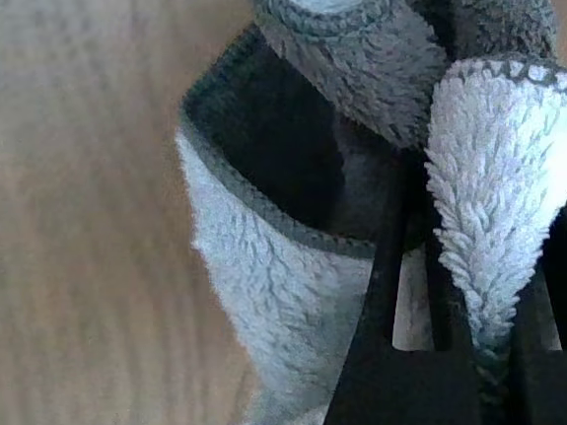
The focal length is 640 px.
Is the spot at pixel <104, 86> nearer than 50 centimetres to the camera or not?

Yes

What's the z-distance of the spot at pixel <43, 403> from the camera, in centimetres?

21.4 centimetres

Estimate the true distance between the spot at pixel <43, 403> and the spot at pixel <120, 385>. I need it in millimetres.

22 millimetres

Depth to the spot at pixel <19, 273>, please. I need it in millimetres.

209 millimetres

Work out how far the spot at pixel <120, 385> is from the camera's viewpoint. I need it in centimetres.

21.9 centimetres

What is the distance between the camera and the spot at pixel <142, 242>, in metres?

0.217 metres

